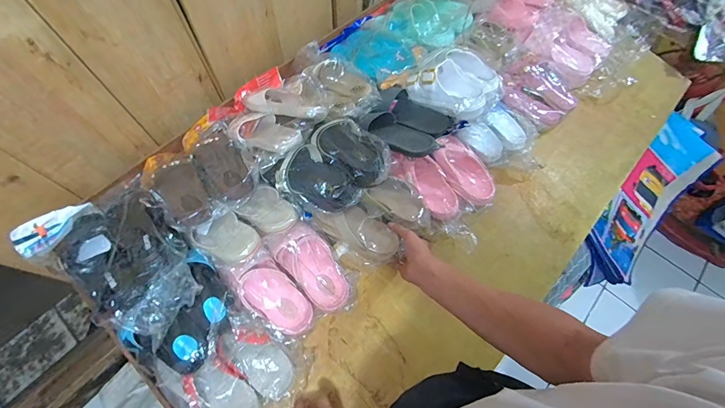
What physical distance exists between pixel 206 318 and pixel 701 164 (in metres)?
1.499

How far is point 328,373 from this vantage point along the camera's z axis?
2.139 feet

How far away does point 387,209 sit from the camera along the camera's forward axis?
0.720m

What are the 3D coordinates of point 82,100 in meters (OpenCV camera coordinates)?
(-0.512, -0.190, 0.638)

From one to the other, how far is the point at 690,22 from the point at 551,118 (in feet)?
1.943

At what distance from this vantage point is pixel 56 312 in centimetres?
139.4

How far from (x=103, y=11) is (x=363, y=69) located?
52.6 cm

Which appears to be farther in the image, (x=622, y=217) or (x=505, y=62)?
(x=622, y=217)

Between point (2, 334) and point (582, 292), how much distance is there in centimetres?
236.3

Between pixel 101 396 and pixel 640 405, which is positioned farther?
pixel 101 396

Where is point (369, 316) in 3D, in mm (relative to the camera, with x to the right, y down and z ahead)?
(14, 225, 697)

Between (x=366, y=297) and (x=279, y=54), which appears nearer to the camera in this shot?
(x=366, y=297)

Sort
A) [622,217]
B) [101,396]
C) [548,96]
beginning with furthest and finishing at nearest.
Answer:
1. [101,396]
2. [622,217]
3. [548,96]

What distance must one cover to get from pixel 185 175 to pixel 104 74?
22.5 centimetres

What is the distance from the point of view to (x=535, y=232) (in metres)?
0.801

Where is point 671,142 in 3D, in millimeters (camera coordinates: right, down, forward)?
(1000, -200, 1131)

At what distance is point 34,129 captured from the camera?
60.8cm

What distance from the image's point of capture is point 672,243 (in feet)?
5.010

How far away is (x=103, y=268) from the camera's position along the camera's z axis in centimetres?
61.3

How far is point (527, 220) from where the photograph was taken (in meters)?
0.809

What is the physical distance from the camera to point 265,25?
0.858 meters

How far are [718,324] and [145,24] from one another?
2.888ft

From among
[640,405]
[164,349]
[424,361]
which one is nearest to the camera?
[640,405]
